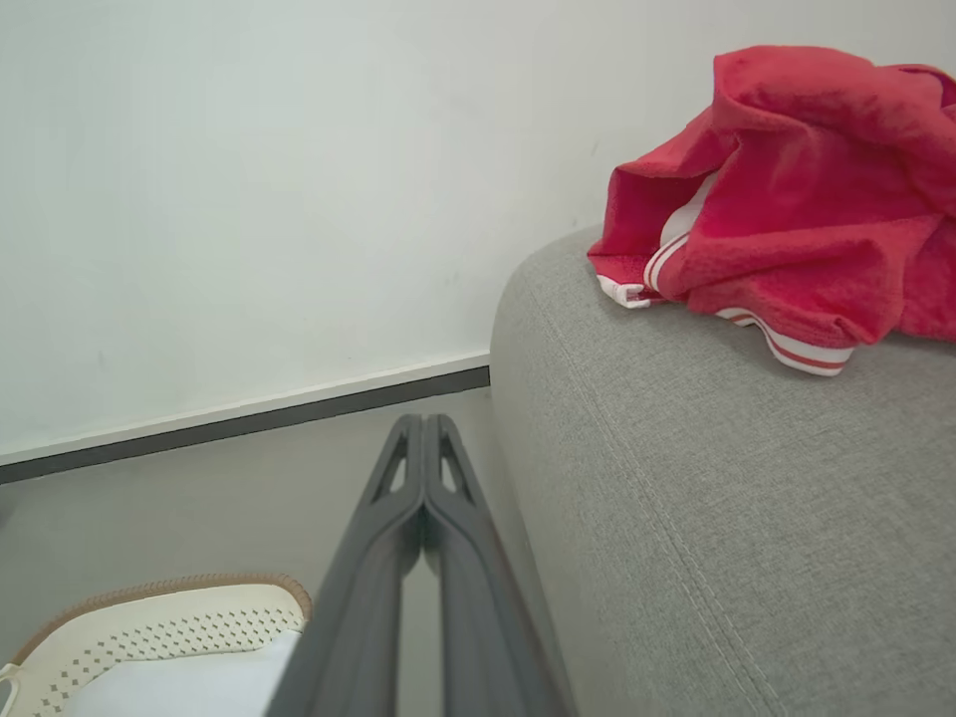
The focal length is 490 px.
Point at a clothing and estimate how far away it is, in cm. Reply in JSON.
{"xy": [820, 199], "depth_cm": 22.6}
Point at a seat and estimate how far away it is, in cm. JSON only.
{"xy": [740, 479], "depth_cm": 20.9}
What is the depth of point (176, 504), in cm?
76.6
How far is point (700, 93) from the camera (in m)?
0.583
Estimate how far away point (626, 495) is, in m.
0.245
